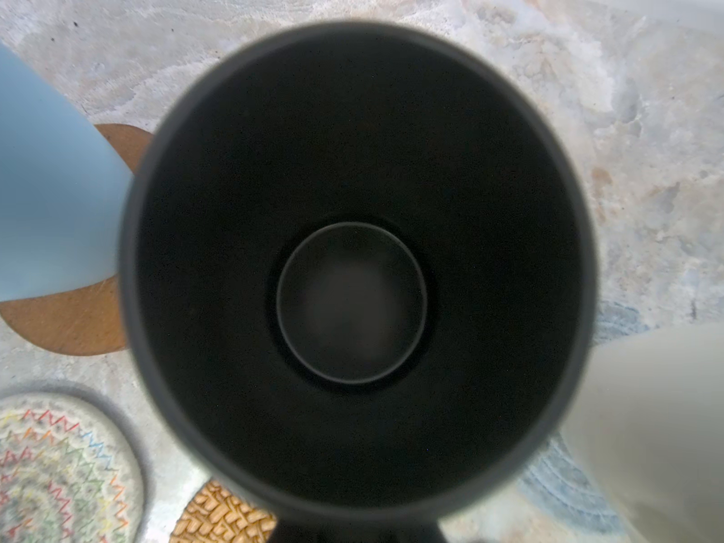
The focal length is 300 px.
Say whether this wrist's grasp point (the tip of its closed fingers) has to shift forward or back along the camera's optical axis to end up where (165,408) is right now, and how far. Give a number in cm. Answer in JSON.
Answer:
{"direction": "back", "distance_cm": 4.6}

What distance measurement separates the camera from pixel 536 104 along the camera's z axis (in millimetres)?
177

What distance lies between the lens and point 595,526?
145 mm

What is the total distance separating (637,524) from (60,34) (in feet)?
1.121

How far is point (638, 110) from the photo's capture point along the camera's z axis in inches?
7.04

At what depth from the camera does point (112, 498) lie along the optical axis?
137mm

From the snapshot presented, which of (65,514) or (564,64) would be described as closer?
(65,514)

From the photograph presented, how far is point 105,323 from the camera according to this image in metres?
0.142

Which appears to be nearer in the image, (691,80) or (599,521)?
(599,521)

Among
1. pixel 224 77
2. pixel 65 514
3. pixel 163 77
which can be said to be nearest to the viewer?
pixel 224 77

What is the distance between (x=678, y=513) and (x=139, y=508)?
20.1 cm

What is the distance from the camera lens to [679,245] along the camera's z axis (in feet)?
0.558

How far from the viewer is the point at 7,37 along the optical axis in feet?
0.556

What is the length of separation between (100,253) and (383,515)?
139 millimetres

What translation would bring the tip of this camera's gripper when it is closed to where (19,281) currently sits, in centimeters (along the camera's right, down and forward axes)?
(-11.0, -4.7, 0.3)

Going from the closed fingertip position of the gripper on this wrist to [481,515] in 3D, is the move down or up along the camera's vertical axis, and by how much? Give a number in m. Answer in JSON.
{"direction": "down", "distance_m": 0.061}

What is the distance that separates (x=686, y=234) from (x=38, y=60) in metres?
0.374

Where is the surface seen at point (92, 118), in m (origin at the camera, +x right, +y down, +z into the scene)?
(-0.150, -0.080, 0.166)

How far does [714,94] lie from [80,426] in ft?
1.236

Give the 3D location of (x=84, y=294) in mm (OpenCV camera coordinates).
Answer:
(-133, 10, 143)

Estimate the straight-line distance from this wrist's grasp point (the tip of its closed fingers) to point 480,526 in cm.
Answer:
10.5

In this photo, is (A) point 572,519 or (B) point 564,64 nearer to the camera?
(A) point 572,519

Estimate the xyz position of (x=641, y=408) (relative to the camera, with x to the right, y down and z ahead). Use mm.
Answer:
(87, 40, 97)

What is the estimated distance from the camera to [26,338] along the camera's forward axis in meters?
0.140

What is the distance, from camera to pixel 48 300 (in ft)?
0.467

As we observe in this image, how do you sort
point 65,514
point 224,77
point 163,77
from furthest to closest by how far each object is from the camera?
point 163,77
point 65,514
point 224,77

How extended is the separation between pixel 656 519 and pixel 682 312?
0.121 m
